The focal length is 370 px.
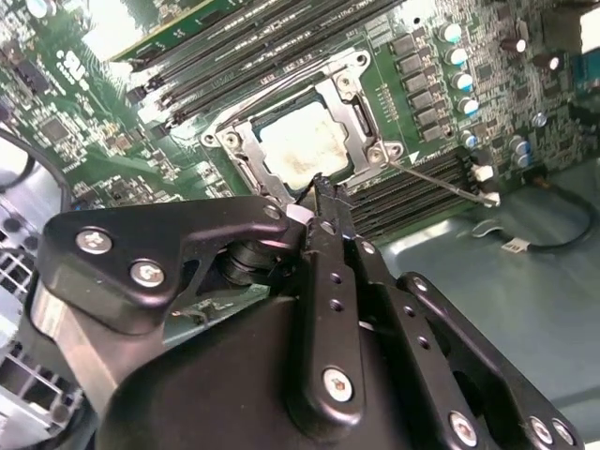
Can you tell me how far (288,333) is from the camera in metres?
0.077

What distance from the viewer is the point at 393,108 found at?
20.7 cm

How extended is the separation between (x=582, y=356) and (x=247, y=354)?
0.154 m

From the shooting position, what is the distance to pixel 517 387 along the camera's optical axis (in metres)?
0.087

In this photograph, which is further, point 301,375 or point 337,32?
point 337,32

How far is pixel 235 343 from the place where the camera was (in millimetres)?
69

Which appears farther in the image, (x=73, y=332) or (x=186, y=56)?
(x=186, y=56)

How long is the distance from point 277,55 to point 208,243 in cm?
13.4

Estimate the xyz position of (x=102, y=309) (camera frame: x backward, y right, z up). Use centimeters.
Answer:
(-6.6, -3.5, -1.5)

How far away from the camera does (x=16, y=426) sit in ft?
0.721

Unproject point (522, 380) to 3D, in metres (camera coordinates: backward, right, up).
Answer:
(-0.091, 0.056, -0.039)

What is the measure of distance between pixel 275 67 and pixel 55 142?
133mm

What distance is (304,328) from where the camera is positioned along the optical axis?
73 mm

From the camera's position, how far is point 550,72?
20.0 cm

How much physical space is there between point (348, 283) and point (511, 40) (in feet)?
0.563

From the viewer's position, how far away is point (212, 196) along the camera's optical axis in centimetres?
23.3
